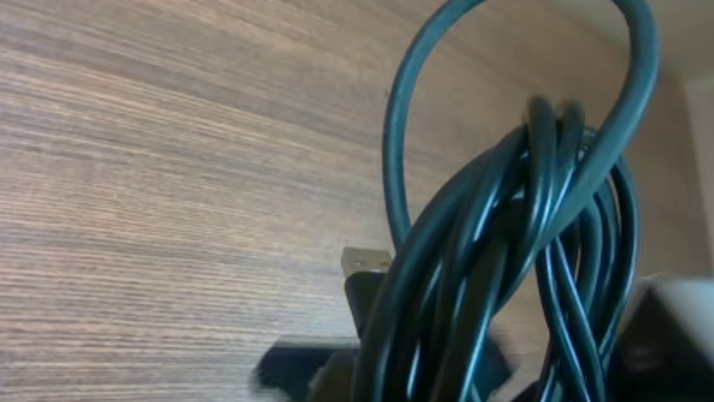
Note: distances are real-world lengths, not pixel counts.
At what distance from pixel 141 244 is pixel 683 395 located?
27.2cm

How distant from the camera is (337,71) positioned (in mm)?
421

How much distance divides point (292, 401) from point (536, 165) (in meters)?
0.29

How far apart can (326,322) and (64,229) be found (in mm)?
166

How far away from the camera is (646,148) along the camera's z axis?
27.19 inches

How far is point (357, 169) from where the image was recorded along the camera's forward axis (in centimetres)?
41.4

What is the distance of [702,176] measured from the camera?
2.528 feet

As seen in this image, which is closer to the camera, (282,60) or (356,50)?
(282,60)

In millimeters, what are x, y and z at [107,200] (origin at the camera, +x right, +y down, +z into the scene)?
(-135, -1, 310)

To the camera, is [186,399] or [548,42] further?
[548,42]

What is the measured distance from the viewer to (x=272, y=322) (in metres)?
0.35

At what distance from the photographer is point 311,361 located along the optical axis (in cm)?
36.0

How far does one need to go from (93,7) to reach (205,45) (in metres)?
0.07

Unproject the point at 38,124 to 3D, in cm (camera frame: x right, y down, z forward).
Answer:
(-16.6, -4.0, 29.8)

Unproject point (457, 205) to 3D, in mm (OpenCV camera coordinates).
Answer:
(17, 1, 94)

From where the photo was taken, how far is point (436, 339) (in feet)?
0.28

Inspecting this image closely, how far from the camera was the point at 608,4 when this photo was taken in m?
0.63

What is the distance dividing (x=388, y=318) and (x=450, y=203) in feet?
0.07

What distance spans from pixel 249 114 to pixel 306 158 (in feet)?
0.16

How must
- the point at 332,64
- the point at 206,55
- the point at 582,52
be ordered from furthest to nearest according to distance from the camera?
1. the point at 582,52
2. the point at 332,64
3. the point at 206,55

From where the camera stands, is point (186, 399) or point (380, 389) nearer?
point (380, 389)

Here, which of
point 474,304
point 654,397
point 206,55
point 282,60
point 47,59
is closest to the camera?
point 474,304

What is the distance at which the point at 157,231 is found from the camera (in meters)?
0.32
